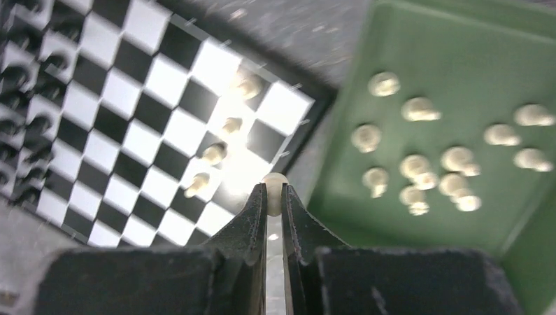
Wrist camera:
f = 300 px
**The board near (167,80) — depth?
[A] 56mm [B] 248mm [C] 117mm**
[B]

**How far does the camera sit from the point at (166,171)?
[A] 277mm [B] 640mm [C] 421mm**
[A]

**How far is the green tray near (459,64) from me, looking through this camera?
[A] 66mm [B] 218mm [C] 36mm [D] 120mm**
[B]

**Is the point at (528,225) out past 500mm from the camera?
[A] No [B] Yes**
[A]

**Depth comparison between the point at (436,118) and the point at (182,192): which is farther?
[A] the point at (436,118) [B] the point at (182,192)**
[B]

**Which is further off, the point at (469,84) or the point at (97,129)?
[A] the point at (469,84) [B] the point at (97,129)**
[B]

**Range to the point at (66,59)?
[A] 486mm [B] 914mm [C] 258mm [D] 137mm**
[C]

